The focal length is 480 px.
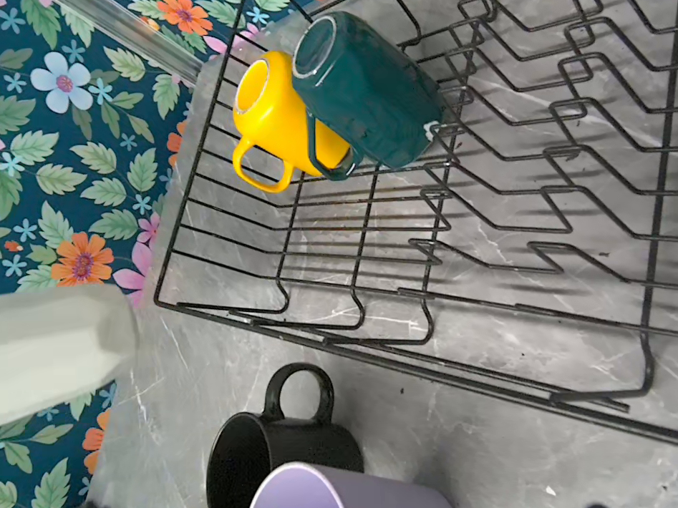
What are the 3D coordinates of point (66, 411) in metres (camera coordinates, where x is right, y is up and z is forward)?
(-0.435, -0.236, 0.767)

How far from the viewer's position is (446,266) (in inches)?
15.33

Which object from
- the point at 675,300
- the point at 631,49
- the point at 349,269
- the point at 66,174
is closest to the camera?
the point at 675,300

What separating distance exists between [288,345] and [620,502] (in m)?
0.31

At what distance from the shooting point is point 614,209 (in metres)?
0.31

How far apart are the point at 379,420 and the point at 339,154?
9.25 inches

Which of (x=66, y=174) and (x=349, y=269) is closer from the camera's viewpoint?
(x=349, y=269)

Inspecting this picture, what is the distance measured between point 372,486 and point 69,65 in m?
0.80

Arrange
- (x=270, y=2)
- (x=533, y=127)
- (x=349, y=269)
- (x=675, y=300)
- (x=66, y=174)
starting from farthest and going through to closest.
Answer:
(x=66, y=174)
(x=270, y=2)
(x=349, y=269)
(x=533, y=127)
(x=675, y=300)

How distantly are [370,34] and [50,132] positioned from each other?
631mm

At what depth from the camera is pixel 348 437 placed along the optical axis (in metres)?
0.41

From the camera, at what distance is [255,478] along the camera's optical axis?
1.335ft

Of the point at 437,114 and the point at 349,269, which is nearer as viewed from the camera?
the point at 437,114

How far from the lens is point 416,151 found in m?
0.40

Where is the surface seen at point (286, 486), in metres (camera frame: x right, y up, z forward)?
(-0.031, -0.131, 0.287)

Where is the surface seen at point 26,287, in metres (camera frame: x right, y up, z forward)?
(-0.477, -0.048, 0.734)

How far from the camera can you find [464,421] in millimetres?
345

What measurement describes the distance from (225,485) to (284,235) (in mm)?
258

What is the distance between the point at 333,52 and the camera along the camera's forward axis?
33.5 centimetres

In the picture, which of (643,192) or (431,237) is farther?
(431,237)

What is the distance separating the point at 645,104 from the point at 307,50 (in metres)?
0.23

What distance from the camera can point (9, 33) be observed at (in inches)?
28.42

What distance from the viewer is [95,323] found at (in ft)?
1.13
